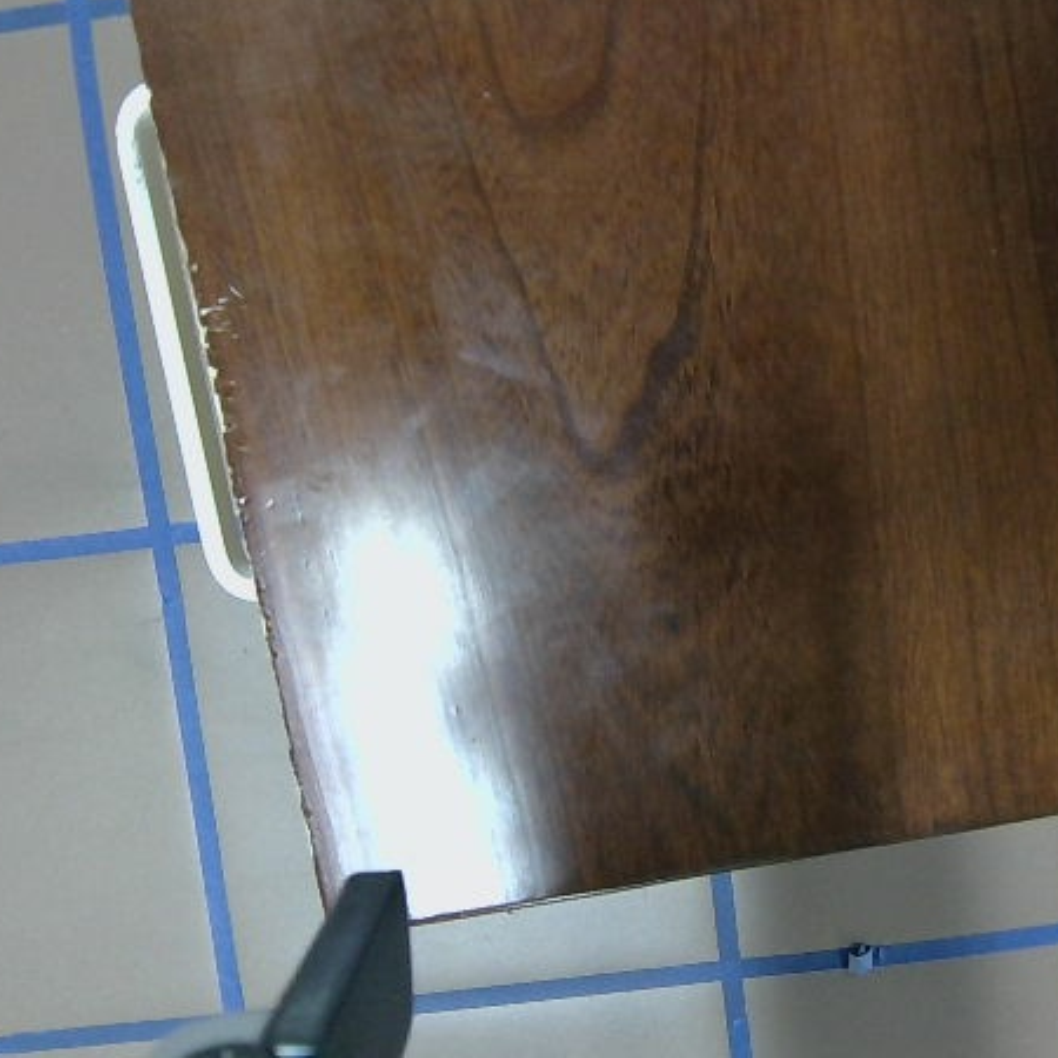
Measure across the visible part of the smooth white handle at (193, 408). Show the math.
True span ≈ 17.7 cm
Opposite edges: (126, 98), (235, 596)
Apparent span = √((235 − 126)² + (596 − 98)²) = 510 px
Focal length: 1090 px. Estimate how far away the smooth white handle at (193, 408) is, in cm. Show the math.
Depth = focal length × true span / apparent span = 1090 × 17.7 / 510 = 37.8 cm
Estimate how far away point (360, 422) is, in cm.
29.3
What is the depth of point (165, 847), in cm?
52.5
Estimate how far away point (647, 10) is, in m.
0.284
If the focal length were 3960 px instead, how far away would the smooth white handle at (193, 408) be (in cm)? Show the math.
Depth = focal length × true span / apparent span = 3960 × 17.7 / 510 = 137.4 cm
